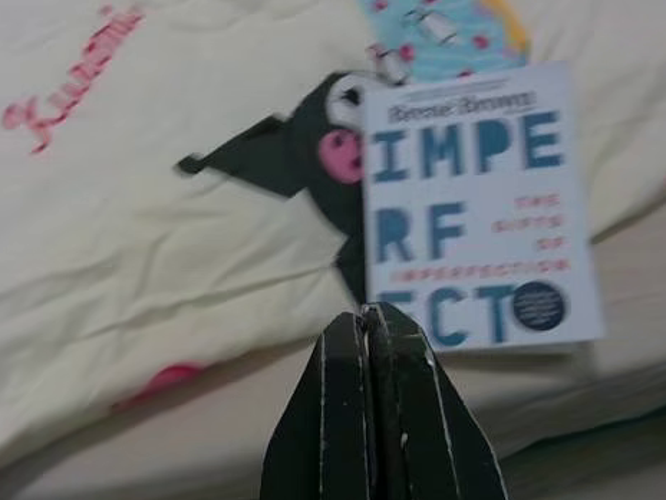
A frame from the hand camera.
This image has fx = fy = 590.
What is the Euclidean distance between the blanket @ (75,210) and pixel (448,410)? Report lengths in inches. 14.1 inches
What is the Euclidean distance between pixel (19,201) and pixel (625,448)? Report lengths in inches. 32.6 inches
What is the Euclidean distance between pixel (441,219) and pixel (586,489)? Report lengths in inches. 23.9 inches
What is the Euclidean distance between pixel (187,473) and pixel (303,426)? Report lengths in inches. 13.1 inches
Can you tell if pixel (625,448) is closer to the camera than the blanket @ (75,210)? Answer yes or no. no
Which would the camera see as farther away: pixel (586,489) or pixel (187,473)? pixel (586,489)
